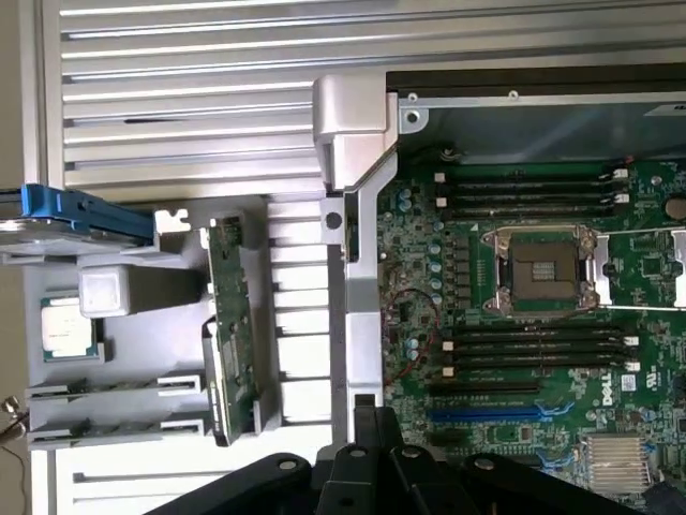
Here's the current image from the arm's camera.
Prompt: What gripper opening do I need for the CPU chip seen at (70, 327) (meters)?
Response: Around 0.05 meters, I'd say.

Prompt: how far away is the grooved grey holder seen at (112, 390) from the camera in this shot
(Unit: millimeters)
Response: It's 357 millimeters away.

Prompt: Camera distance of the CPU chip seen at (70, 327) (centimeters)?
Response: About 35 centimeters from the camera.

